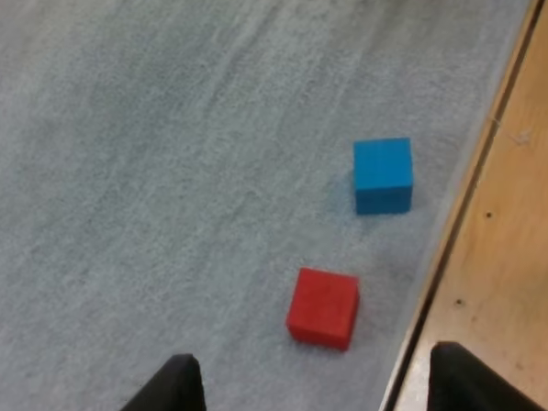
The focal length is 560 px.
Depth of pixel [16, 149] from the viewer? 0.503 m
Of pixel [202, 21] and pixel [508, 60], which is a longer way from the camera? pixel [202, 21]
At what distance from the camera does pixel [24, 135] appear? 0.508 m
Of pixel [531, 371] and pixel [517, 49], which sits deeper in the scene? pixel [517, 49]
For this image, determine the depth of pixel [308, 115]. 0.466 m
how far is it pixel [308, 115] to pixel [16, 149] 0.260 m
